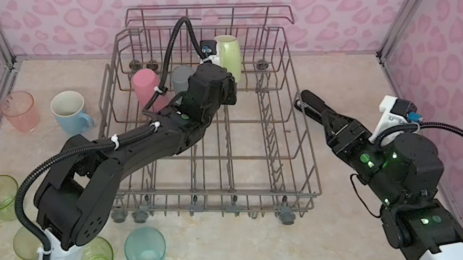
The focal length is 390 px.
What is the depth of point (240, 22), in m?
1.19
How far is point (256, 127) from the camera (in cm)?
106.3
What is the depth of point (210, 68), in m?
0.74
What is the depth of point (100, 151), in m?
0.55
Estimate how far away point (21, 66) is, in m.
1.22
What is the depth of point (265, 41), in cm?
110.8
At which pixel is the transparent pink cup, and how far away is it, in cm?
(25, 111), 99.1 cm
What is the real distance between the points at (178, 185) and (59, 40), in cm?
60.1
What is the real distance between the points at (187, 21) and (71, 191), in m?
0.36
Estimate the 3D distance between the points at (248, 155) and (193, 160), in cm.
15.0
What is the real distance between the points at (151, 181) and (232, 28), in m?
0.46
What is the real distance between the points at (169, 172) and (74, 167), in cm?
42.8
